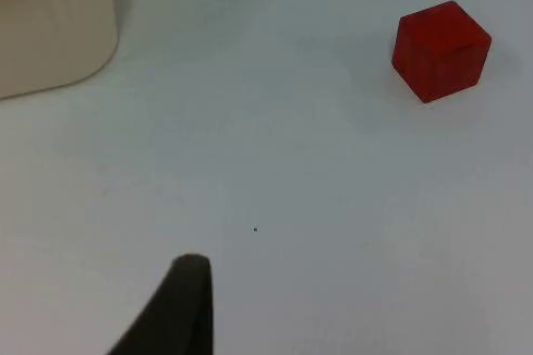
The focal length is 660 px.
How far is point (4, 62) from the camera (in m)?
0.51
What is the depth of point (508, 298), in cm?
41.4
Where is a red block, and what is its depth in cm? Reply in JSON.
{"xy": [440, 51], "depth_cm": 49.1}
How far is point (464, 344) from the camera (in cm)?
39.6
